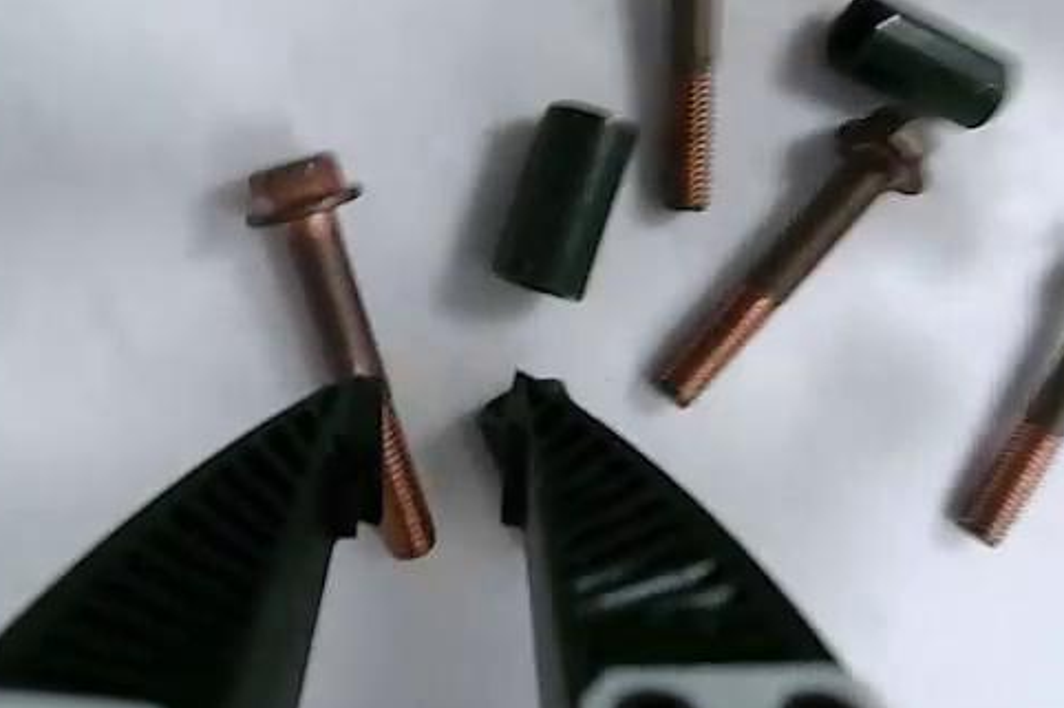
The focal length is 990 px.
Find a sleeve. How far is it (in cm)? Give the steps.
Location: (566, 199)
Edge pixels: (533, 289), (595, 107)
Apparent span = √((595 − 533)² + (289 − 107)²) = 192 px
Real span ≈ 3.5 cm
Depth = focal length × real span / apparent span = 990 × 3.5 / 192 = 18.0 cm
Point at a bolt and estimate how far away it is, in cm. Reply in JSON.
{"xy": [341, 342], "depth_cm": 17.3}
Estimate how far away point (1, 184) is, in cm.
16.8
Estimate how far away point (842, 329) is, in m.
0.209
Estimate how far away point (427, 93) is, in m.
0.188
